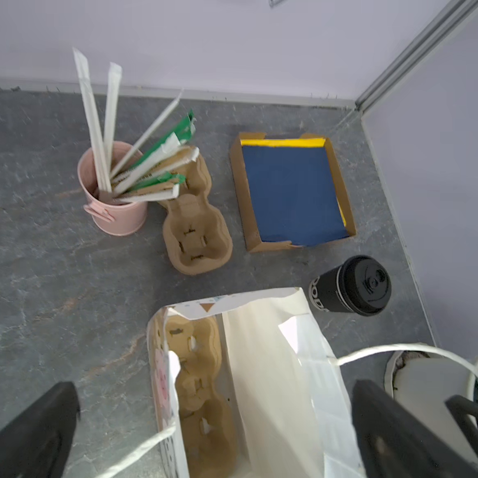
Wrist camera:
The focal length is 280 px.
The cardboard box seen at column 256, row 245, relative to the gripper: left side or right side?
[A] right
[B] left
A

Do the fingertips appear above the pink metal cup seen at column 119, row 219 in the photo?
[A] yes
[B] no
B

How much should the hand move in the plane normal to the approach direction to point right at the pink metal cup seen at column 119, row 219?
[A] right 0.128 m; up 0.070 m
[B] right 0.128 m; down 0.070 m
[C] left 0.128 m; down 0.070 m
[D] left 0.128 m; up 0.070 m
C

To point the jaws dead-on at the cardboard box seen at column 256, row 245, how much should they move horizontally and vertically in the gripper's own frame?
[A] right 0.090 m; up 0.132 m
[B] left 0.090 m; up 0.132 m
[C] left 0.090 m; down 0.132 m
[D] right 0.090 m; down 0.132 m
D

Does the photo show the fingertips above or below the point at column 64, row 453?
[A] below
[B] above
B

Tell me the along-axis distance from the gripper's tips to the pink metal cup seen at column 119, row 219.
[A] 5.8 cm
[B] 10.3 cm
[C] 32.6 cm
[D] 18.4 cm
C

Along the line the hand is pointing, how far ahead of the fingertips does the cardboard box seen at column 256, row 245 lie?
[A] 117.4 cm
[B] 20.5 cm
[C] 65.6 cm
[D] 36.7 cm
D

